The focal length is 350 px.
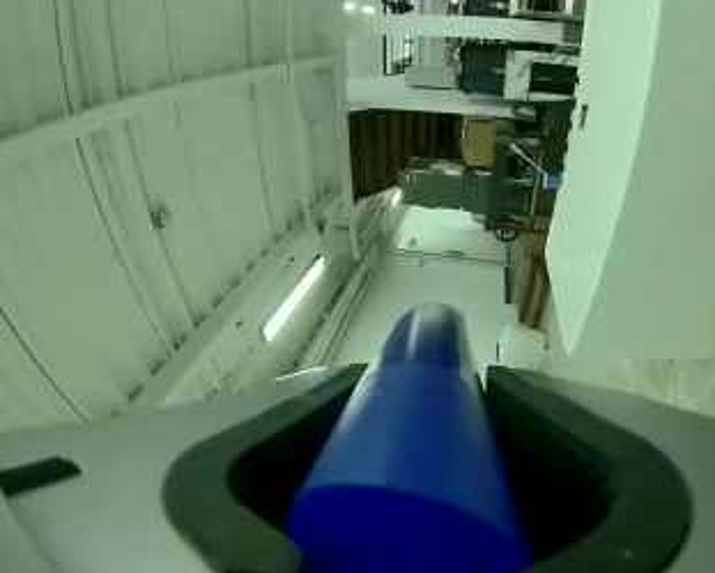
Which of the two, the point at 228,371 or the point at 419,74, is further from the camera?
the point at 419,74

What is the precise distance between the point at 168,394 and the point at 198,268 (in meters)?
0.904

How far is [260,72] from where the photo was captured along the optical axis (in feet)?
7.863

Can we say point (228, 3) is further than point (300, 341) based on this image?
No

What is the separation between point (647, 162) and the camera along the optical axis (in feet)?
2.054

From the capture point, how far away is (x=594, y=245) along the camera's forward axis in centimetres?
91.9

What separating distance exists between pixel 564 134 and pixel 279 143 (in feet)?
9.297

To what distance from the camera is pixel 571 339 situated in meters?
1.090

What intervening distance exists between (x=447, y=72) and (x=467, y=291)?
317.8 cm

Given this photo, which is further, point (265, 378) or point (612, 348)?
point (265, 378)

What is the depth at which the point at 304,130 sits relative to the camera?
3.457m

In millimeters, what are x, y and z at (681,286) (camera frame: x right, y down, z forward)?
(958, 58, 787)

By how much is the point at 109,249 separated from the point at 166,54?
1.209 m

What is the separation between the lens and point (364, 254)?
213.25 inches

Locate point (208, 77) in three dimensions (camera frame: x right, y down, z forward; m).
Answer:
(-1.045, -1.302, 1.987)

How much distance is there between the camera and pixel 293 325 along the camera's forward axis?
13.582 feet

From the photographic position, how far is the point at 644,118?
567mm
